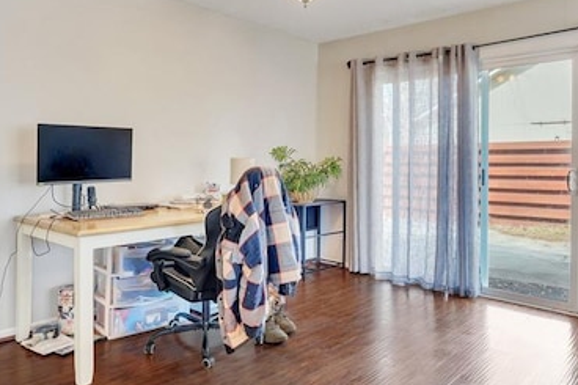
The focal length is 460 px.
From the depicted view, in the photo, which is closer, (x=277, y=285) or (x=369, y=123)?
(x=277, y=285)

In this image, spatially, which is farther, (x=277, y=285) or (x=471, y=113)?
(x=471, y=113)

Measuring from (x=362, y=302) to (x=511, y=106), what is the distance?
2124 mm

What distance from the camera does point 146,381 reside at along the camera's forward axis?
2486mm

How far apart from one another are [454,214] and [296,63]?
7.52 feet

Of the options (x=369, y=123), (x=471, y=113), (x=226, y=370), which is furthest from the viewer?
(x=369, y=123)

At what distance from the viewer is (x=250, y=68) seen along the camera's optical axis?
445 centimetres

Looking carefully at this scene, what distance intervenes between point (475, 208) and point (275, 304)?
6.53 ft

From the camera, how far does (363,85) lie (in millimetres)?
4684

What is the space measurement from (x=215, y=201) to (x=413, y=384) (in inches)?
76.4

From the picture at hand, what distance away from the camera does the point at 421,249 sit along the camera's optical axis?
4355mm

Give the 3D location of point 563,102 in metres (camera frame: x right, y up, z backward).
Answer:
(2.19, 0.72, -3.64)

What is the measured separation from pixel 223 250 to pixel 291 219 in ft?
1.46

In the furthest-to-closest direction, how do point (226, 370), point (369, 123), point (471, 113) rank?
point (369, 123) → point (471, 113) → point (226, 370)

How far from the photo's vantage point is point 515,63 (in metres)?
3.84

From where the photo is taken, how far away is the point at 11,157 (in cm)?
295

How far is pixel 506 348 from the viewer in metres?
2.98

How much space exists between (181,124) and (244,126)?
726mm

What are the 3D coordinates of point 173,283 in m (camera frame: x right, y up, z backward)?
(-0.69, -0.54, -2.78)

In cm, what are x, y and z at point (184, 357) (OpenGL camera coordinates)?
(-62, -98, -279)

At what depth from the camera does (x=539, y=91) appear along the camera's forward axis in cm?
377

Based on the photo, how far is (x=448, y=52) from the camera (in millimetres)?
4089
